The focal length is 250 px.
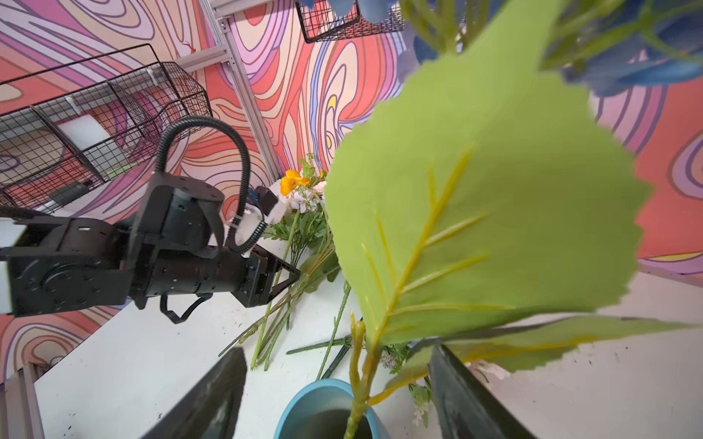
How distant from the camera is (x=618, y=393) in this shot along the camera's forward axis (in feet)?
0.98

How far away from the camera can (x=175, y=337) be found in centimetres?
48.4

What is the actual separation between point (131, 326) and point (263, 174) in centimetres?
53.6

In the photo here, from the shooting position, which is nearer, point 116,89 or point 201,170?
point 116,89

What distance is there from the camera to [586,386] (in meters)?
0.31

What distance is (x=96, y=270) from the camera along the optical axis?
0.713ft

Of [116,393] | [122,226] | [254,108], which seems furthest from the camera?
[254,108]

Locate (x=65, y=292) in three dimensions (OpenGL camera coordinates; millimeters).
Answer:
(-231, -59, -208)

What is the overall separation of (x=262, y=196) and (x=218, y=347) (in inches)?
11.59

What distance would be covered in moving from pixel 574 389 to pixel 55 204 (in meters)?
0.81

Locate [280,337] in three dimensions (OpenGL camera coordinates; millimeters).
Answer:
(-103, -198, -438)

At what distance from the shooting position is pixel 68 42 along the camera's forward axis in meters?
0.46

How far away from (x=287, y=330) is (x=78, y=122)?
0.49m

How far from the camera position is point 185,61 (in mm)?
601

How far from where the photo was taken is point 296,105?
687mm

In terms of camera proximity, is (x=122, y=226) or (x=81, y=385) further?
(x=81, y=385)

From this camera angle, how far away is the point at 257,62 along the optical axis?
0.67 metres
